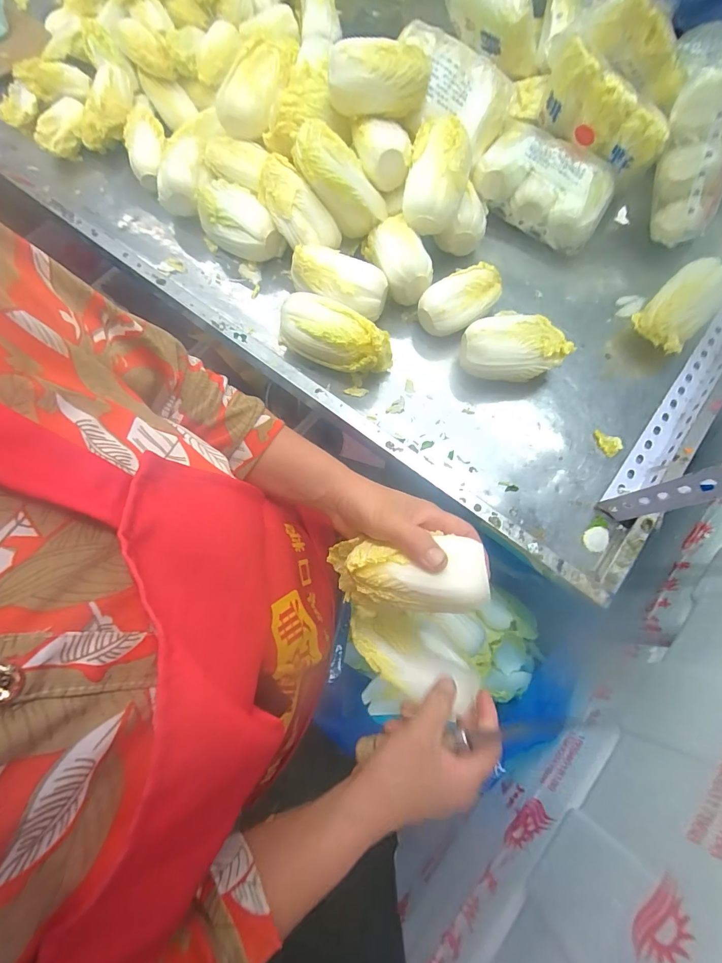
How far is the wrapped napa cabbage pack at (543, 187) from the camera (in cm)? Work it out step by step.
Endpoints: (482, 155), (599, 223)
True size ≈ 20.3 cm
Size in the image = sqrt((599 - 482)^2 + (223 - 155)^2) = 135 px
Focal length ≈ 400 px
Depth = focal length * true size / size in the image = 400 * 20.3 / 135 = 60.1 cm
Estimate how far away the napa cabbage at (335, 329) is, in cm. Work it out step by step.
Endpoints: (280, 313), (392, 361)
True size ≈ 15.6 cm
Size in the image = sqrt((392 - 280)^2 + (361 - 313)^2) = 122 px
Depth = focal length * true size / size in the image = 400 * 15.6 / 122 = 51.1 cm
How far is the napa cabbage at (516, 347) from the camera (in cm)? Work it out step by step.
Endpoints: (460, 341), (574, 351)
True size ≈ 14.6 cm
Size in the image = sqrt((574 - 460)^2 + (351 - 341)^2) = 114 px
Depth = focal length * true size / size in the image = 400 * 14.6 / 114 = 51.2 cm
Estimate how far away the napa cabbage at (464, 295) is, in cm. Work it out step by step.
Endpoints: (419, 322), (501, 278)
True size ≈ 12.6 cm
Size in the image = sqrt((501 - 419)^2 + (322 - 278)^2) = 93 px
Depth = focal length * true size / size in the image = 400 * 12.6 / 93 = 54.2 cm
